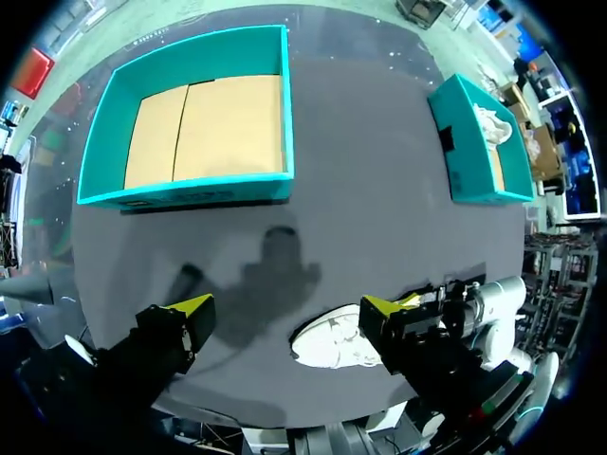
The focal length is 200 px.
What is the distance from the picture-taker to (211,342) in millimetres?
335

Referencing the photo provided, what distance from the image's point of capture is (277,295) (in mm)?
347

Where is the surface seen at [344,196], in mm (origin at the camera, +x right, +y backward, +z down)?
(89, -358, -55)

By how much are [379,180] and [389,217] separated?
0.075 metres

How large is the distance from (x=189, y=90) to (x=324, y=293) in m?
0.521

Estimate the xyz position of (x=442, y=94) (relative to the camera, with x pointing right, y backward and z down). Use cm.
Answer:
(37.0, -32.0, -33.6)

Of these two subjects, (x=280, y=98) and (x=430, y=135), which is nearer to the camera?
(x=280, y=98)

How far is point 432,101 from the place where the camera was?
0.370 meters

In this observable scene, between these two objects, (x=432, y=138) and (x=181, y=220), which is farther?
(x=432, y=138)

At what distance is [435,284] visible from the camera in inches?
14.86

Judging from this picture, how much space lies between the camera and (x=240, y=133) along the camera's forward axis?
33.9cm

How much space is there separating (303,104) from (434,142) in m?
0.334

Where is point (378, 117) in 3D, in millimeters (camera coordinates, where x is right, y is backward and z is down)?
(180, -365, -240)

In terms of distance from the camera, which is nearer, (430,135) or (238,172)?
(238,172)

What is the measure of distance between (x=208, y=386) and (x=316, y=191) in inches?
19.96

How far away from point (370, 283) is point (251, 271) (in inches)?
8.90

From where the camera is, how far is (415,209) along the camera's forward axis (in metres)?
0.372

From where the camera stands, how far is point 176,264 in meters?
0.331

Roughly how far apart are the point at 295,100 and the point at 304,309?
16.20 inches

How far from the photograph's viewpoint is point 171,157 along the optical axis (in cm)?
32.7

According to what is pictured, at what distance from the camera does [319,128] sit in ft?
1.163
